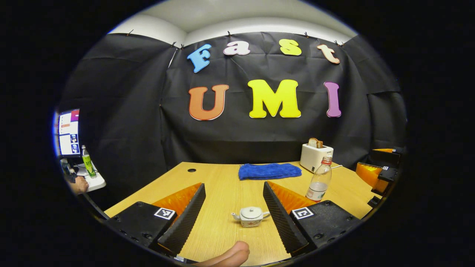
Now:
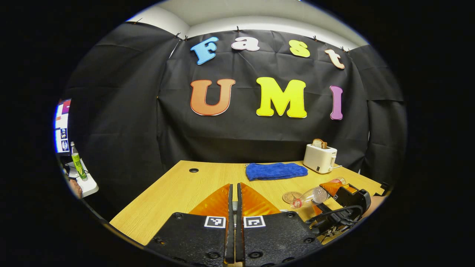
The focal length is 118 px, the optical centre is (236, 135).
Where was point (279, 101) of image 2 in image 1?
[271, 102]
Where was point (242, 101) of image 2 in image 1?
[235, 105]
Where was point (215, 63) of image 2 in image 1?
[209, 70]
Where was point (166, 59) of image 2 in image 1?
[165, 69]
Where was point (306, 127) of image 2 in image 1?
[301, 127]
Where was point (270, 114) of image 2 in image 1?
[263, 115]
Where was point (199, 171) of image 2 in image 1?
[197, 171]
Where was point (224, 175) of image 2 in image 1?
[218, 174]
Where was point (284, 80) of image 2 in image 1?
[275, 81]
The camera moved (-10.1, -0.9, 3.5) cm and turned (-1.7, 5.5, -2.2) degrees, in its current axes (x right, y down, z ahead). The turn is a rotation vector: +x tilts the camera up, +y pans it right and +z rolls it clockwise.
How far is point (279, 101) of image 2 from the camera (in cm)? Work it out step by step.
In image 1: (271, 102)
Lens distortion: too large to triangulate
Depth ≈ 66.3 cm
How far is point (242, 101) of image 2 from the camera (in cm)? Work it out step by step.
In image 1: (235, 105)
Lens distortion: too large to triangulate
Depth ≈ 68.8 cm
